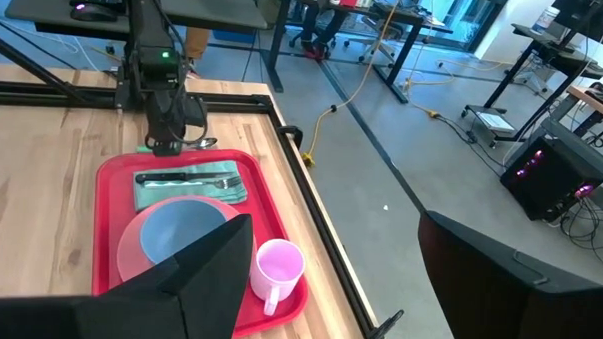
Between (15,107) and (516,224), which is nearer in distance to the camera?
(15,107)

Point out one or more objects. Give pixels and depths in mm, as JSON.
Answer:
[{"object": "dark-handled utensil", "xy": [179, 176], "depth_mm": 737}]

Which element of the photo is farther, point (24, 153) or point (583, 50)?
point (583, 50)

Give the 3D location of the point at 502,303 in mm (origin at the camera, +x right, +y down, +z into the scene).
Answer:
(42, 28, 67)

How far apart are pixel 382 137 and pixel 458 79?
2343mm

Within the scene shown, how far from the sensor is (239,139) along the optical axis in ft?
2.966

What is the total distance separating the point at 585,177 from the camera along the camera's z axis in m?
2.186

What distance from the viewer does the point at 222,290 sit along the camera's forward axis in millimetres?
77

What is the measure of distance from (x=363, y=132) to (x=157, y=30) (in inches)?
92.28

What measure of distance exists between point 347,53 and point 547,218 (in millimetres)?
2730

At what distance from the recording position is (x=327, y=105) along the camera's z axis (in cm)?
295.7

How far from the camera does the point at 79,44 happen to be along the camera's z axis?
2.467 meters

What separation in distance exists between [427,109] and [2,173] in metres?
3.456

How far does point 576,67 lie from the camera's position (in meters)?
2.616

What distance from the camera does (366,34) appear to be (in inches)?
164.83

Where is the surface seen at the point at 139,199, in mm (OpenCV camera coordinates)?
(-330, 61, 663)

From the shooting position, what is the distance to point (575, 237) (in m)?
2.410

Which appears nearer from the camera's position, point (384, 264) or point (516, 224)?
point (384, 264)
